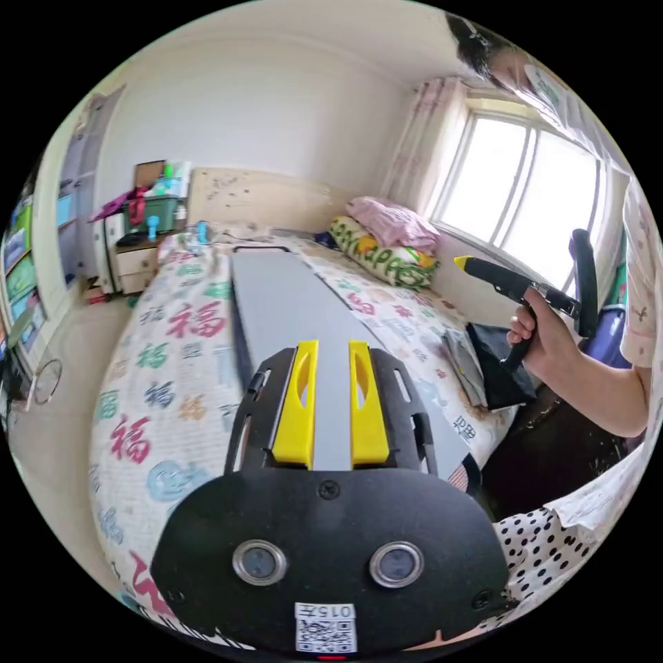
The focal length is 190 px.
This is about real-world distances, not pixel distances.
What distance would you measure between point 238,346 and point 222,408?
210 millimetres

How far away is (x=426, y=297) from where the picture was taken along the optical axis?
4.814ft

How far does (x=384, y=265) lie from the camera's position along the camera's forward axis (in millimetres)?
1309

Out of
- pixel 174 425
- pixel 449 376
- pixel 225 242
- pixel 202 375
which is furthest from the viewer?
pixel 225 242

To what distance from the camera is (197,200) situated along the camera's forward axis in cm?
120.6

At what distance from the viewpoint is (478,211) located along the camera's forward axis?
1.250 m

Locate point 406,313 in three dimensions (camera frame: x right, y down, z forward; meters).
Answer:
(0.408, -0.139, 1.051)

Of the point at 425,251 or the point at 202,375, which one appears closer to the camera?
the point at 202,375

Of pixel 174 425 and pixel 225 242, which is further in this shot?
pixel 225 242

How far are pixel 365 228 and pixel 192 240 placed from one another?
1389mm

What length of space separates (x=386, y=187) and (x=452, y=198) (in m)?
0.698

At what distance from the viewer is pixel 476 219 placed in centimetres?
128.7

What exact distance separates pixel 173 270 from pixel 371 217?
4.705 feet

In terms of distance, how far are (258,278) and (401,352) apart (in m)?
0.738

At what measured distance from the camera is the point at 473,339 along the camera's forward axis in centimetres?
73.7

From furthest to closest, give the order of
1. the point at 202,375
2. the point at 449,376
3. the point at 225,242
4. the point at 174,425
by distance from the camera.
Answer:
the point at 225,242 → the point at 449,376 → the point at 202,375 → the point at 174,425

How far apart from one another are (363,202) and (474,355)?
151.8 cm

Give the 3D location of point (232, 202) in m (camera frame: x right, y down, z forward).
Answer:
(-0.938, -1.247, 1.382)

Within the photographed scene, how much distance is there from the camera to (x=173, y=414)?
1.054 feet

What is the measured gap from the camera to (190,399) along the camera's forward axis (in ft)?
1.194

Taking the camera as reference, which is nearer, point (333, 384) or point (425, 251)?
point (333, 384)

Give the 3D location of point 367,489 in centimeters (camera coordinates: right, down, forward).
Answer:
(0.9, 4.3, 4.6)

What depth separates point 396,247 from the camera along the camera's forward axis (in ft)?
4.223
